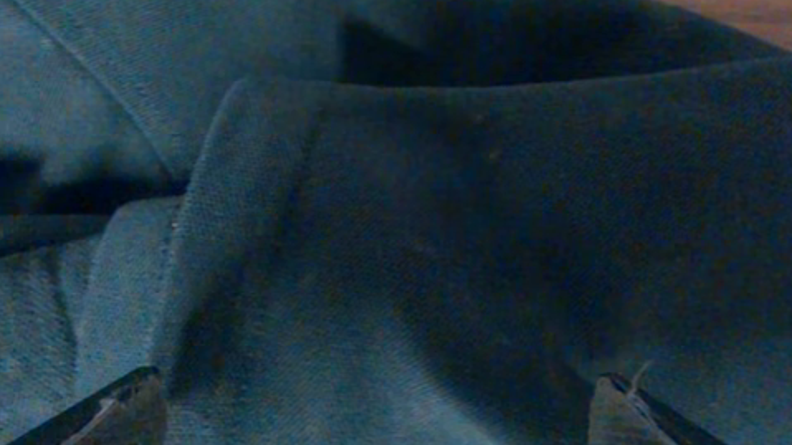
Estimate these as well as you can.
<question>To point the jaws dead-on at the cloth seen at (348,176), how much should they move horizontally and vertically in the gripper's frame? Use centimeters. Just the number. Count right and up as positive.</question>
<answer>(-0.6, 3.2)</answer>
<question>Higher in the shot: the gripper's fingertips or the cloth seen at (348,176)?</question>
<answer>the cloth seen at (348,176)</answer>
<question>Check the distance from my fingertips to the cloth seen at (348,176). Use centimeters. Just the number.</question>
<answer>4.7</answer>
